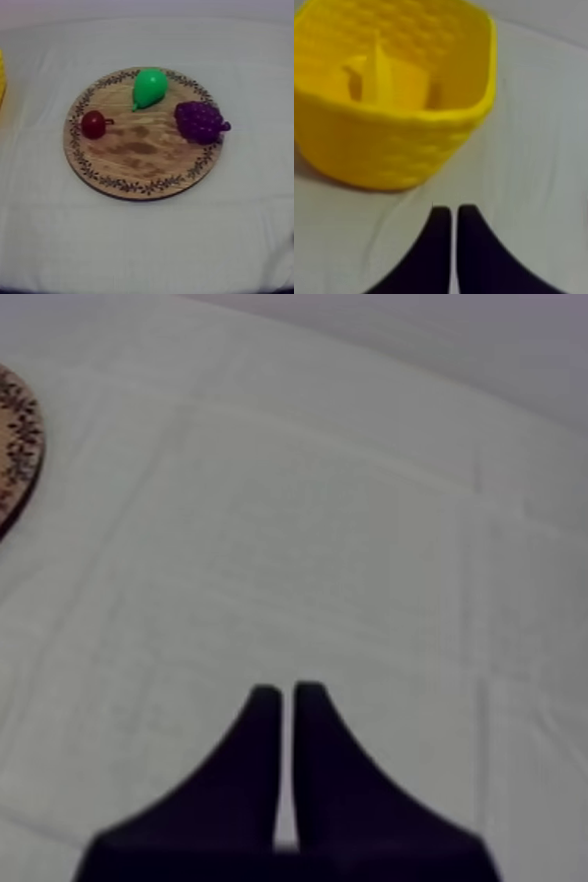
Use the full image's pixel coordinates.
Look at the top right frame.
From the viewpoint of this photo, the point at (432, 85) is 0.49 m away.
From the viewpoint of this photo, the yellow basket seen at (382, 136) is 0.29 m away.
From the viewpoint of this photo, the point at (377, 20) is 0.46 m away.
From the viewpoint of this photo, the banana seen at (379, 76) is 0.47 m away.
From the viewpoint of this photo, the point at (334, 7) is 0.41 m away.
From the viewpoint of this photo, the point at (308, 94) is 0.27 m away.
